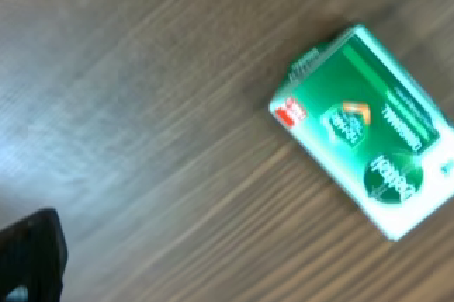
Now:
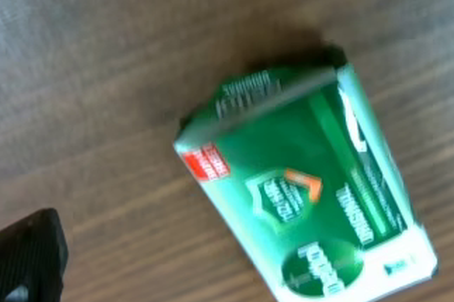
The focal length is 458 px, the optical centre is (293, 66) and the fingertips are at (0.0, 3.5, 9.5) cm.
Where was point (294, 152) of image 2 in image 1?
[343, 89]
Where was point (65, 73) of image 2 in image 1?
[196, 89]
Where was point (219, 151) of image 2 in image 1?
[296, 99]
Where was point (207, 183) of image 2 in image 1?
[294, 127]
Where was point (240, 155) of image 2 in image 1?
[310, 100]
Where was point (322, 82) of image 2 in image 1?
[346, 37]
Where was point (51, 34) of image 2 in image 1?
[182, 67]
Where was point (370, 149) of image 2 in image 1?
[394, 76]
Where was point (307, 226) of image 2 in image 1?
[370, 144]
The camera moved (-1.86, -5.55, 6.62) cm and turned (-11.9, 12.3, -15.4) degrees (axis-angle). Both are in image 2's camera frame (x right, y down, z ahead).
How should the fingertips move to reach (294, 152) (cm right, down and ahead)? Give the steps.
In image 1: (343, 89)
Lens distortion: small
Corrected for the turn = (343, 89) rotated by (11.9, -12.3, 15.4) degrees = (250, -7)
Parallax in y = -7 − 152 = -159 px
Pixels from centre = -7 − 66 = -73 px
Depth = (focal length × move down − pixels from centre × move ahead) ÷ parallax = (458 × (-5.55) − (-73) × 6.62) ÷ (-159) = (-2541.9 − (-483.26)) ÷ (-159) = -2058.64 ÷ (-159) = 12.9 cm
Right of the camera = (x − centre x) × depth ÷ focal length = (294 − 293) × 12.9 ÷ 458 = 0.0 cm
Down from the camera = (y − centre y) × depth ÷ focal length = (152 − 66) × 12.9 ÷ 458 = 2.4 cm
From the fingertips = (right, down, depth) − fingertips = (0.0, 2.4, 12.9) − (0.0, 3.5, 9.5) = (0.0, -1.1, 3.4) cm
Between the fingers? no
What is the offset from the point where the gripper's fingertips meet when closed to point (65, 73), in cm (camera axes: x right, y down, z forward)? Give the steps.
In image 1: (196, 89)
Lens distortion: small
Corrected for the turn = (196, 89) rotated by (11.9, -12.3, 15.4) degrees = (95, -51)
Parallax in y = -51 − 73 = -124 px
Pixels from centre = -51 − 66 = -117 px
Depth = (focal length × move down − pixels from centre × move ahead) ÷ parallax = (458 × (-5.55) − (-117) × 6.62) ÷ (-124) = (-2541.9 − (-774.54)) ÷ (-124) = -1767.36 ÷ (-124) = 14.3 cm
Right of the camera = (x − centre x) × depth ÷ focal length = (65 − 293) × 14.3 ÷ 458 = -7.1 cm
Down from the camera = (y − centre y) × depth ÷ focal length = (73 − 66) × 14.3 ÷ 458 = 0.2 cm
From the fingertips = (right, down, depth) − fingertips = (-7.1, 0.2, 14.3) − (0.0, 3.5, 9.5) = (-7.1, -3.3, 4.8) cm
Between the fingers? no
